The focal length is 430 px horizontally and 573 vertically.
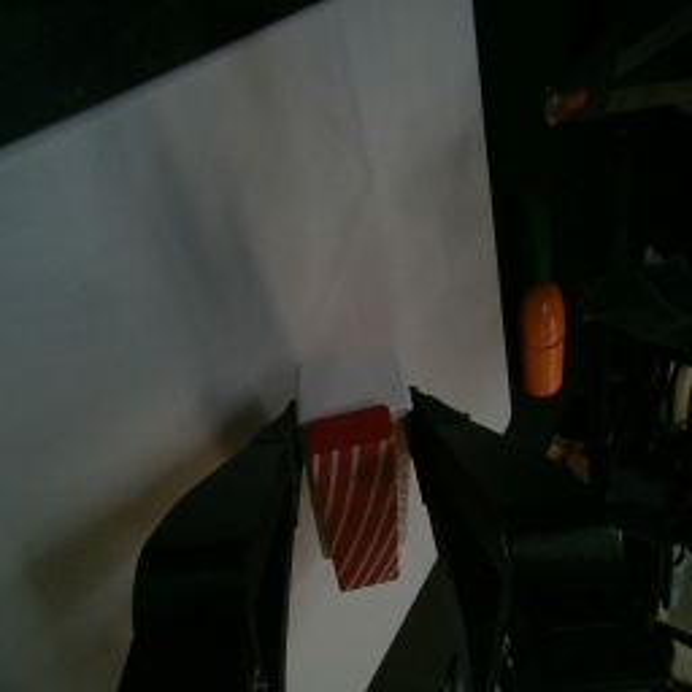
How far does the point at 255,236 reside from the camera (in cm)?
15.8

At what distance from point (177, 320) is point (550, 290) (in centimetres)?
26.4

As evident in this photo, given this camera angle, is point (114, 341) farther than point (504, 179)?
No

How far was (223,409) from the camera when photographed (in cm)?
16.0

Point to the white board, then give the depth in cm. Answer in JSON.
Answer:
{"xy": [241, 244], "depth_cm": 15.5}

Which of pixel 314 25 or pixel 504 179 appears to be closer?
pixel 314 25

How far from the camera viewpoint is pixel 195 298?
0.480ft

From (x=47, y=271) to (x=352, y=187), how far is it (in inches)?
4.63

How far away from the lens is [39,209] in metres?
0.112

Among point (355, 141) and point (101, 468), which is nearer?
point (101, 468)

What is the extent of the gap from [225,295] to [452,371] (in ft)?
0.525

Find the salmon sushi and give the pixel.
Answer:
[352,493]

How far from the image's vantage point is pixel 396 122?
200 mm

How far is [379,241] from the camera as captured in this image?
0.205 meters

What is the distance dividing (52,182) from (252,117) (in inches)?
2.57

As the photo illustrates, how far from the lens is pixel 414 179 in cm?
21.5

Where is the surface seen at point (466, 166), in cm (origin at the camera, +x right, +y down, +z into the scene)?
(6.9, -8.0, 24.4)

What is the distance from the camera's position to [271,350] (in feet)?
0.562

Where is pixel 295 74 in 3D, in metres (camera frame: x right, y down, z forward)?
(-0.019, -0.078, 0.160)
